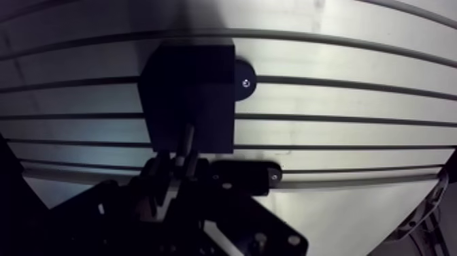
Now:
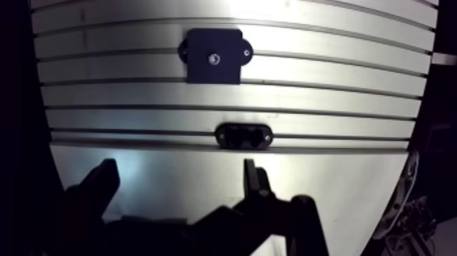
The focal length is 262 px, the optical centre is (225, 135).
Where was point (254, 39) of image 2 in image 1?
[257, 61]
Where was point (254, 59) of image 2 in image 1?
[259, 89]
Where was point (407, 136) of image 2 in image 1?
[441, 163]
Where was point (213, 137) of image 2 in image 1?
hidden
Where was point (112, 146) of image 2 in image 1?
[89, 180]
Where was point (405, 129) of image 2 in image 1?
[441, 157]
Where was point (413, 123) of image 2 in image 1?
[451, 150]
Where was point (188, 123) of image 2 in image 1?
hidden
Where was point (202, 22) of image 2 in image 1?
[174, 37]
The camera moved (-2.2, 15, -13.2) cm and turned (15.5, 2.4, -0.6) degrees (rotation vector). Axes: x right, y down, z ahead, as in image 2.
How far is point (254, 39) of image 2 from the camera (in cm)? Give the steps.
Match in image 1: (257, 61)
Lens distortion: too large to triangulate
Estimated depth ~ 39.8 cm
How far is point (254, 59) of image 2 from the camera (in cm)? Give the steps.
Match in image 1: (259, 89)
Lens distortion: small
Corrected for the turn = (259, 89) rotated by (-15.5, -2.4, 0.6) degrees = (248, 161)
Parallax in y = 161 - 59 = 102 px
Pixels from centre = 161 - 135 = 26 px
Depth = (focal length * move down - pixels from centre * move ahead) / parallax = (262 * 15 - 26 * (-13.2)) / 102 = (3930 - (-343.2)) / 102 = 4273.2 / 102 = 41.9 cm
